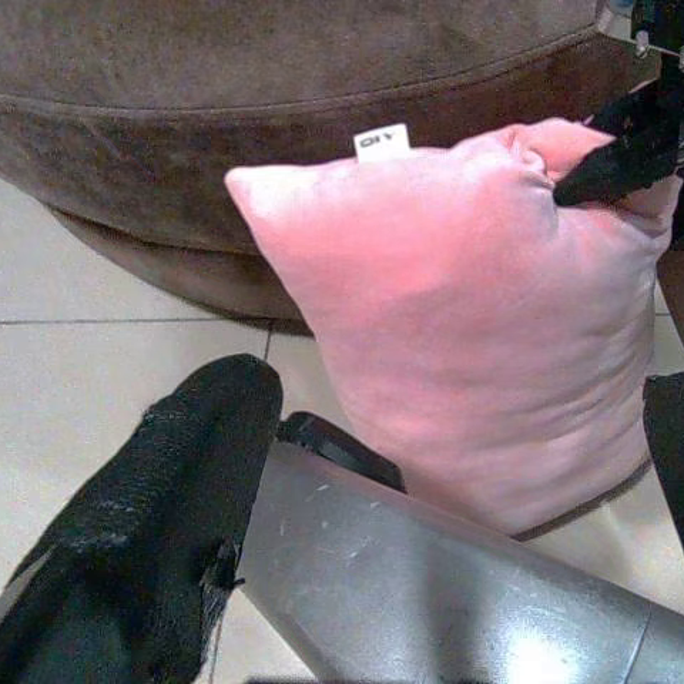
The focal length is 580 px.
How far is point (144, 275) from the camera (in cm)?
66.1
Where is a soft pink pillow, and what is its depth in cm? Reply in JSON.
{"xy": [479, 314], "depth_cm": 33.5}
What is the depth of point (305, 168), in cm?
32.1
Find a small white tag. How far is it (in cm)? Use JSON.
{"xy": [381, 143], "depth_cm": 32.3}
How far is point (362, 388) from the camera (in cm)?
40.8
